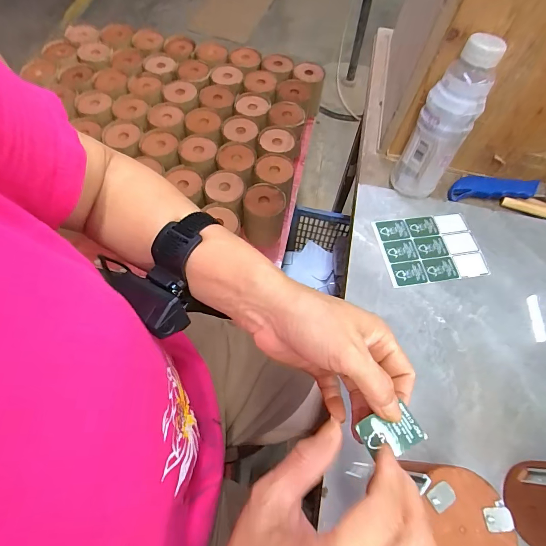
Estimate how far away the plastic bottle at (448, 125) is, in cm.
43.5
